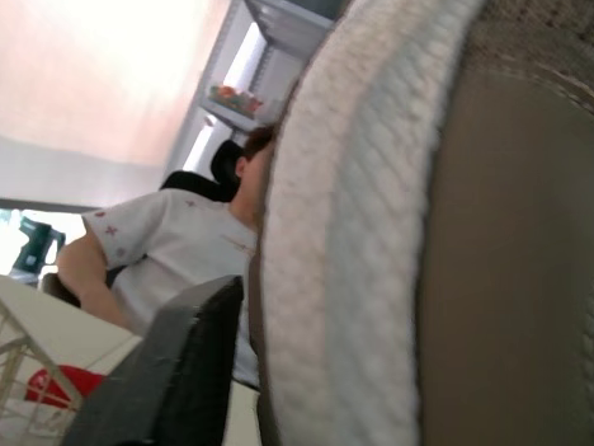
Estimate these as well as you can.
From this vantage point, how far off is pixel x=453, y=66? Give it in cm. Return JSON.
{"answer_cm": 7.0}
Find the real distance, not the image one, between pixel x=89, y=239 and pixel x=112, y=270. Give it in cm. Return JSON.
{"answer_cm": 8.1}
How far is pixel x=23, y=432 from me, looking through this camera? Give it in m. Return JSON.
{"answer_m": 0.360}
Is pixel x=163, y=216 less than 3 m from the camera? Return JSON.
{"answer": true}
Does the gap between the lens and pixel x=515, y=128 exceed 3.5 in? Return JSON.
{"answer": false}
